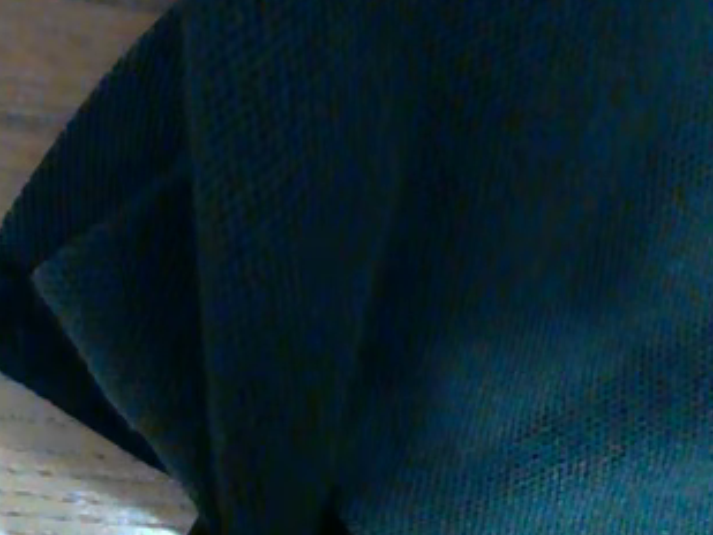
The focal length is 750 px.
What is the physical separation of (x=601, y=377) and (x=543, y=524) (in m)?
0.02

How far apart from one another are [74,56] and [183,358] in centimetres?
3.5

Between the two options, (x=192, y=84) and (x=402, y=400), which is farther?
(x=402, y=400)

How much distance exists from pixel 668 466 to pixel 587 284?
26 mm

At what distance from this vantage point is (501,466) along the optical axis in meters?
0.09

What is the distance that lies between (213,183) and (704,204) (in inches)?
2.20

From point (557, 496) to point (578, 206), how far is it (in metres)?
0.04

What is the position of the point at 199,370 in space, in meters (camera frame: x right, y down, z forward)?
(-0.017, 0.011, 0.081)

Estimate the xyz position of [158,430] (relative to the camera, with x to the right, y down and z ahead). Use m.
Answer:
(-0.023, 0.018, 0.083)

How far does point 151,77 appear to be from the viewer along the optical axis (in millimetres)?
76

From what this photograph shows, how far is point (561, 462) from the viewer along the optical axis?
0.309ft

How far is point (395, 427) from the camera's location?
91 mm

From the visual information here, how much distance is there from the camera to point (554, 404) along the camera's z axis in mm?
93

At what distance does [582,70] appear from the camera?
82mm

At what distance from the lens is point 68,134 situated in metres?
0.08

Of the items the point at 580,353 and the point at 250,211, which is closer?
the point at 250,211

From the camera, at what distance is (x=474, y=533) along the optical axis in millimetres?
95

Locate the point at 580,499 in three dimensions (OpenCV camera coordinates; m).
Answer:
(0.027, 0.028, 0.095)

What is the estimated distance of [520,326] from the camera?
0.09 m
